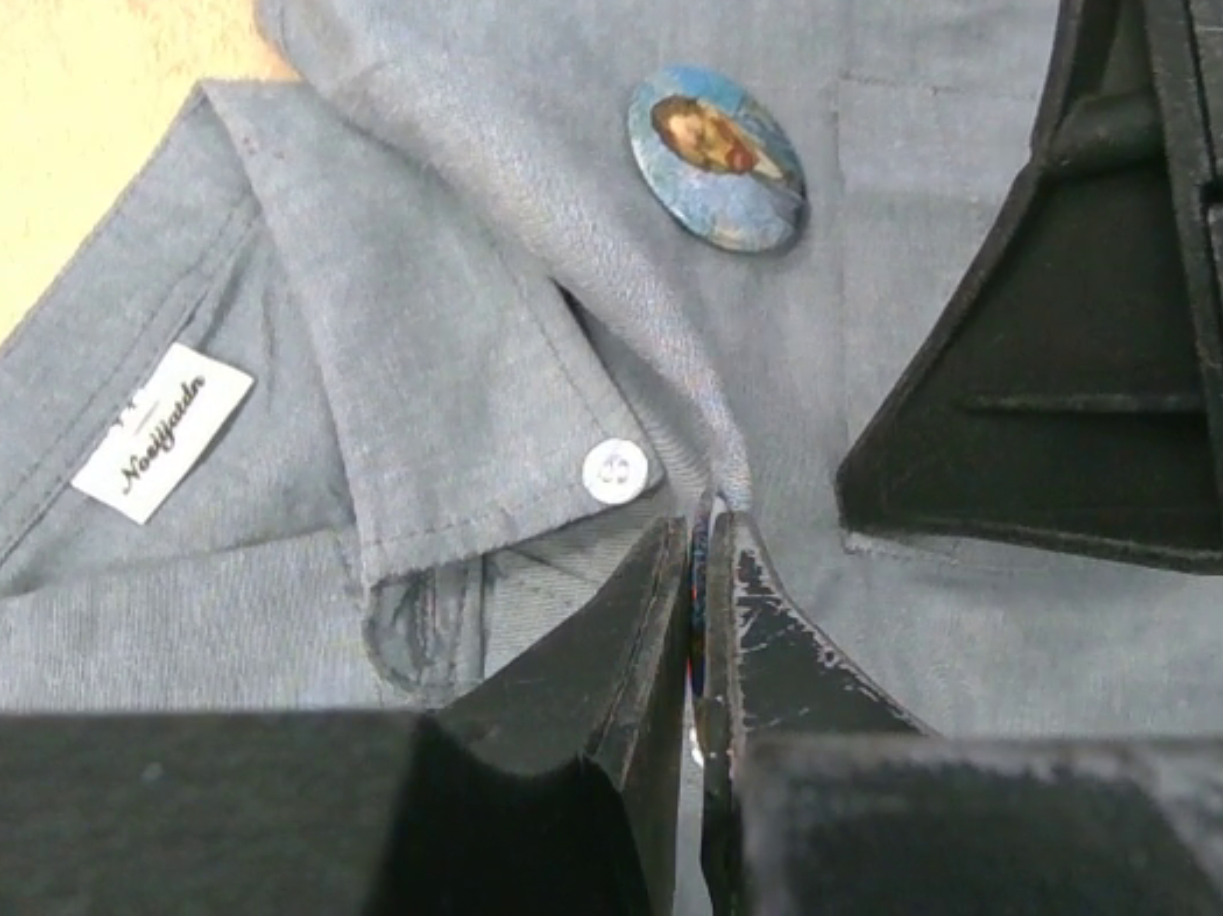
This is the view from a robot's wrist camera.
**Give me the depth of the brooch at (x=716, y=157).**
~21 cm.

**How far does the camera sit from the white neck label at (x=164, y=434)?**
~19 cm.

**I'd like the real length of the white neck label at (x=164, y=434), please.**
~3 cm.

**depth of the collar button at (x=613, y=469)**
~18 cm.

